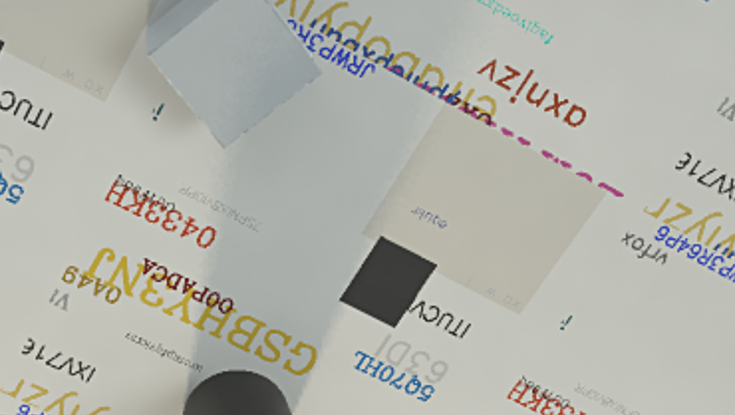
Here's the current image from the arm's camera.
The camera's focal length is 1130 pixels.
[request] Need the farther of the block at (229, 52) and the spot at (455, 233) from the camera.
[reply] the spot at (455, 233)
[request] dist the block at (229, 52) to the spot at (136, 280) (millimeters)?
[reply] 117mm
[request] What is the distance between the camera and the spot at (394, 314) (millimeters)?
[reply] 478mm
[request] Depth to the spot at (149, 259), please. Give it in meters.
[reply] 0.449m
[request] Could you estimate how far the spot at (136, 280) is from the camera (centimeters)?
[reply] 45.1cm
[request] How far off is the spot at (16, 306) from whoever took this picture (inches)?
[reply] 17.5in
